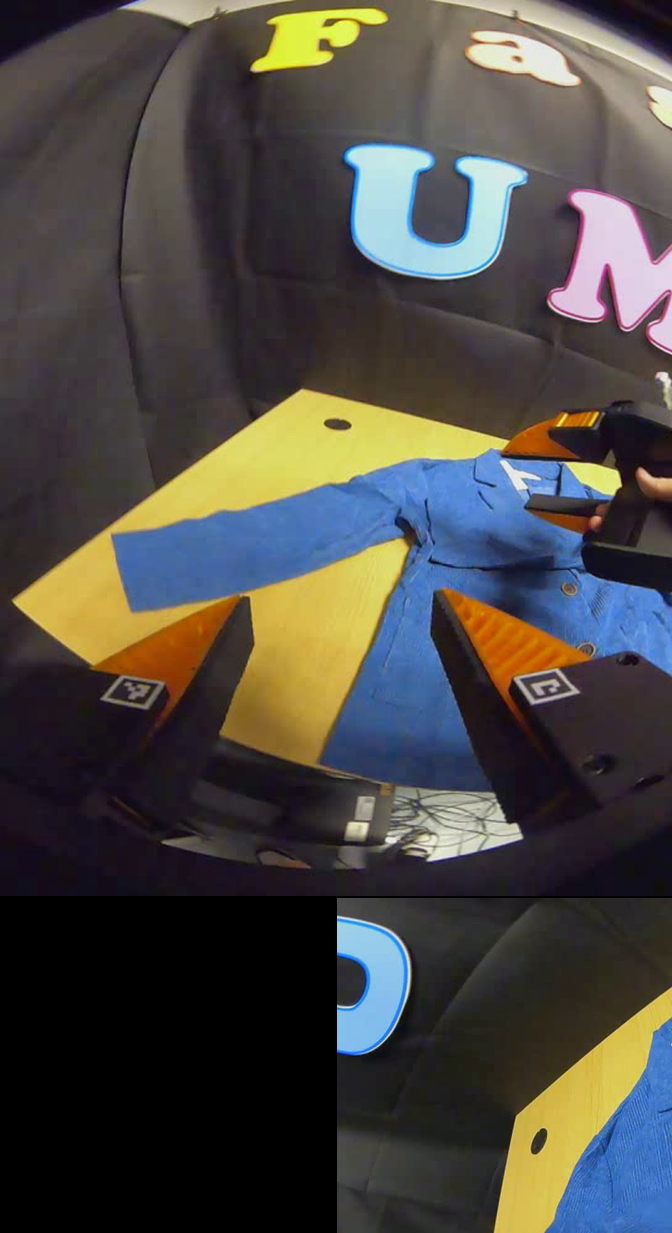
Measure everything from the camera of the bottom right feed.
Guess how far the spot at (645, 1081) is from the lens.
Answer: 13.2 inches
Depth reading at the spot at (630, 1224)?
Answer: 8.9 inches
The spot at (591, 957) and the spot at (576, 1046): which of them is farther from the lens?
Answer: the spot at (576, 1046)
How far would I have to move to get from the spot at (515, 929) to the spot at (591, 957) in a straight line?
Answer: 4.6 inches
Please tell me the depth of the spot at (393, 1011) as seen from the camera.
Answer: 18.2 inches
